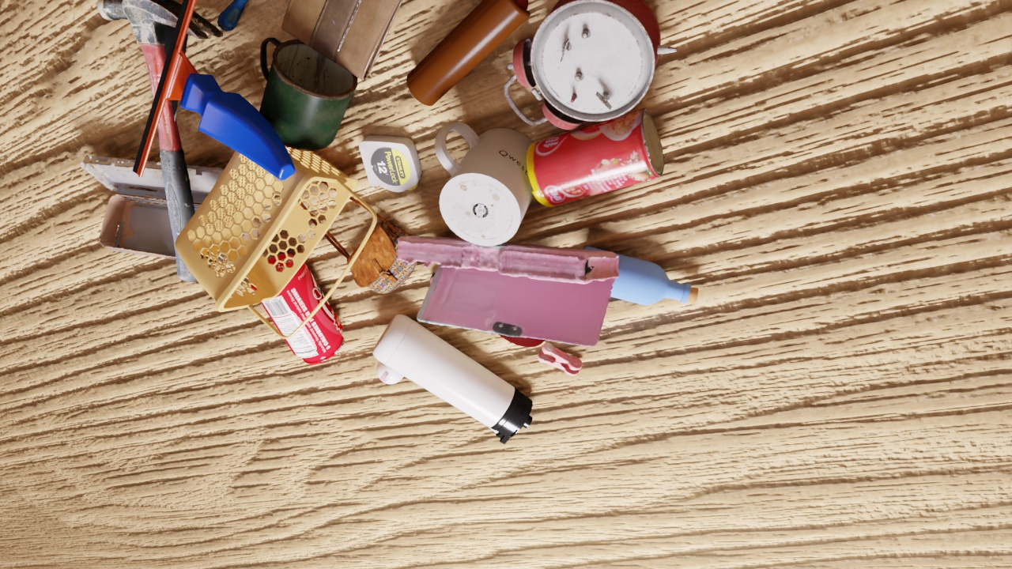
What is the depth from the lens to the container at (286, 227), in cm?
80.5
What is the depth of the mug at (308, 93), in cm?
74.9
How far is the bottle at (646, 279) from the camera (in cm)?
79.5
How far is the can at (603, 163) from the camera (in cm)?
70.8
